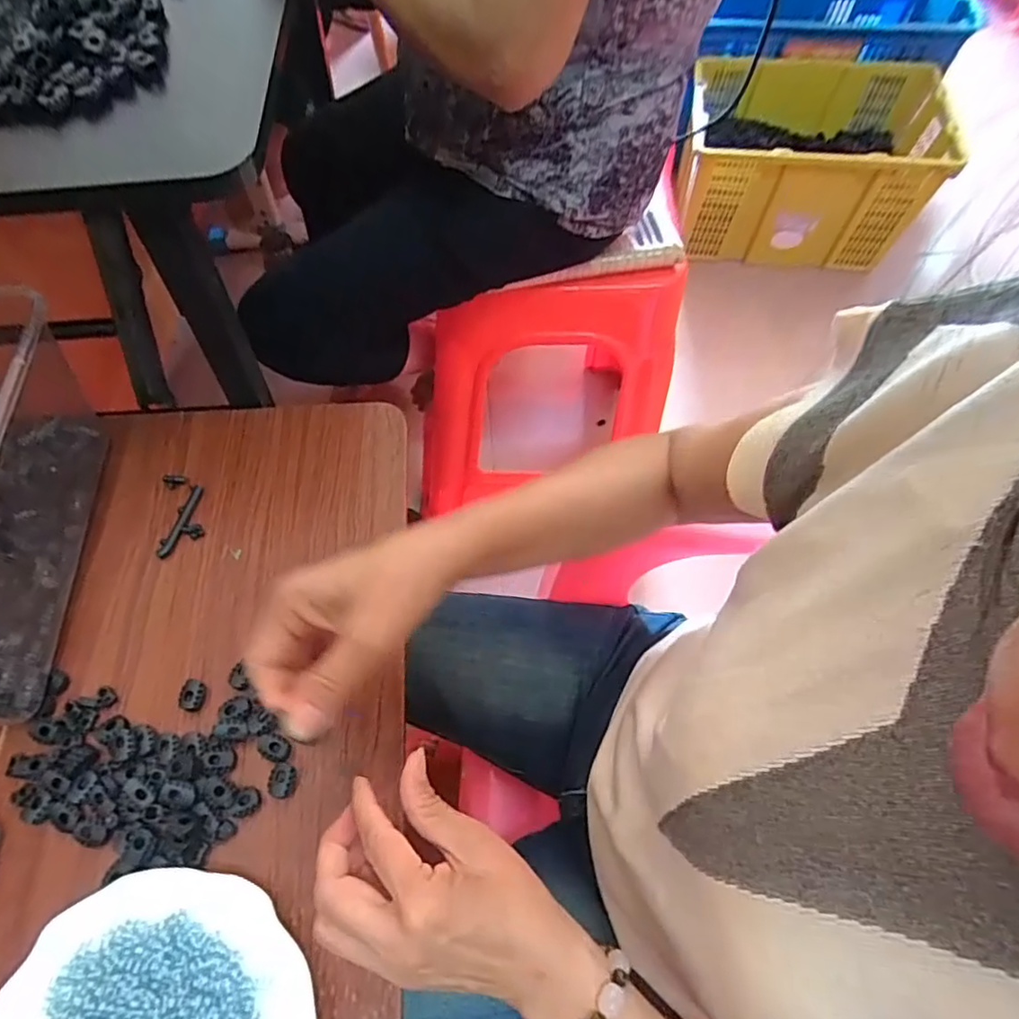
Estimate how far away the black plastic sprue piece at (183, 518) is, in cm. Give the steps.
Edges: (202, 486), (161, 560)
Physical size ~ 7.0 cm
Size in pixels = sqrt((202 - 161)**2 + (560 - 486)**2) = 85 px
Focal length ~ 610 px
Depth = focal length * physical size / size in pixels = 610 * 7.0 / 85 = 50.2 cm
